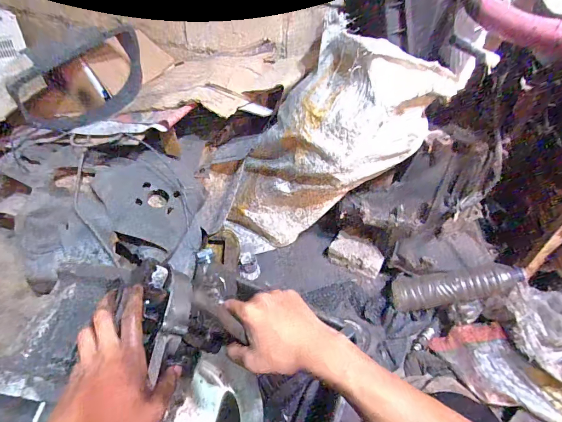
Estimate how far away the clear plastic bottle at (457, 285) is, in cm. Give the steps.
Opposite edges: (390, 295), (524, 277)
True size ≈ 35.9 cm
Size in pixels = √((524 - 390)² + (295 - 277)²) = 135 px
Focal length ≈ 340 px
Distance from the camera = focal length × true size / size in pixels = 340 × 35.9 / 135 = 90.4 cm
